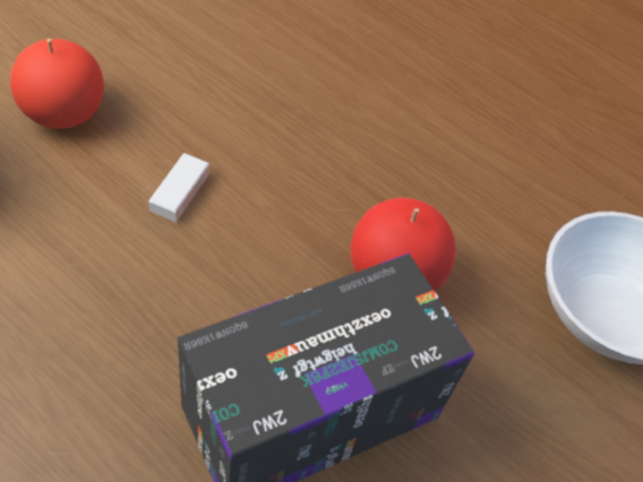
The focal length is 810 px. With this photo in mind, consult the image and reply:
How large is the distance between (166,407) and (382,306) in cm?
13.6

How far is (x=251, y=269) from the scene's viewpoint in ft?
1.663

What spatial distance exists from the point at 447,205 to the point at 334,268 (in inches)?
3.85

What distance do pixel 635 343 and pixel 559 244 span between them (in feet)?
0.248

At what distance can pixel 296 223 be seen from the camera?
0.532 meters

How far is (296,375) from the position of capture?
38.0 cm

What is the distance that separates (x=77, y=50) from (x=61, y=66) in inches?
0.77

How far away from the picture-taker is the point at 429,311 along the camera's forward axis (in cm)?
40.9

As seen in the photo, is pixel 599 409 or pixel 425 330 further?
pixel 599 409

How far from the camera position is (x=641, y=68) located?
66.5cm

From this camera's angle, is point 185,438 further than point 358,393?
Yes

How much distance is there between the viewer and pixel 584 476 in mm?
453

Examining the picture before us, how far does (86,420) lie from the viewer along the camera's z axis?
438 mm

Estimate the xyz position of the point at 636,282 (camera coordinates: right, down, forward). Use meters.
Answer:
(0.204, 0.027, 0.528)

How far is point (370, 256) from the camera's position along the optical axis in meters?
0.470

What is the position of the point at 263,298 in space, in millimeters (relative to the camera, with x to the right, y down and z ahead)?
(-36, 35, 496)

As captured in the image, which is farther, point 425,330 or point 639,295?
point 639,295
